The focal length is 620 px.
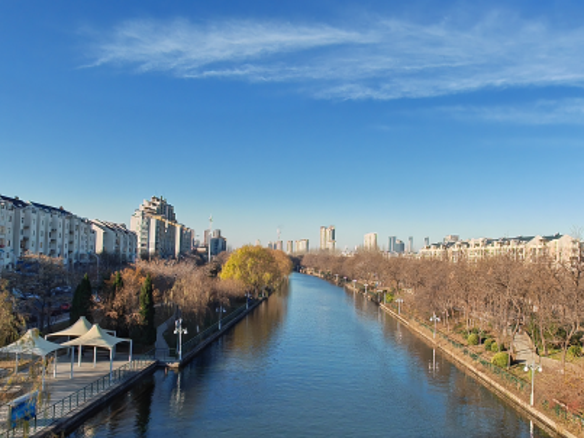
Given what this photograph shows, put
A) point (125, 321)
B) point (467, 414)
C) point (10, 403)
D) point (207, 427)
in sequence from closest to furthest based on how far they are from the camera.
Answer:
1. point (10, 403)
2. point (207, 427)
3. point (467, 414)
4. point (125, 321)

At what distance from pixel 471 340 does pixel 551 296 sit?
28.9 ft

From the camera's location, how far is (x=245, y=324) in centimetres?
7156

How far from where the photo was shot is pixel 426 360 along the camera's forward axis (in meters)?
52.4

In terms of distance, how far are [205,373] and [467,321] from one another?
36.0 meters

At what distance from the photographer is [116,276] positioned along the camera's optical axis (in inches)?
2090

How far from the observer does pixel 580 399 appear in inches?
1223

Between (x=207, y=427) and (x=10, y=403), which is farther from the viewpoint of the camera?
(x=207, y=427)

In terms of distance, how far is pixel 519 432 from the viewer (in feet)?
105

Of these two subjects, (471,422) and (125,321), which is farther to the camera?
(125,321)

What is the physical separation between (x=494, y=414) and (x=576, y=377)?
186 inches

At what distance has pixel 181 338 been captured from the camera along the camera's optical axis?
1968 inches

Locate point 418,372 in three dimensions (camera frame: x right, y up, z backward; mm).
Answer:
(9191, -11215, -46725)

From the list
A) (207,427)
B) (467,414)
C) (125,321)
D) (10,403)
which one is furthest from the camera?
(125,321)

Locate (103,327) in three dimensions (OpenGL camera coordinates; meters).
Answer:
(-14.89, -8.47, -49.00)

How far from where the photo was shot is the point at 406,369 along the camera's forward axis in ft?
156

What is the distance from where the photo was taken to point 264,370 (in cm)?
4442

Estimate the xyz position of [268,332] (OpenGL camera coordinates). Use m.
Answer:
(-2.49, -11.62, -64.41)

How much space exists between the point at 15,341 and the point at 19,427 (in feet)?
48.7

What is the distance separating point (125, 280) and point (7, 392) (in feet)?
119

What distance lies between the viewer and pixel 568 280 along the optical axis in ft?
172

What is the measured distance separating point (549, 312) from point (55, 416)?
141 feet

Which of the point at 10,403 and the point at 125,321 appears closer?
the point at 10,403
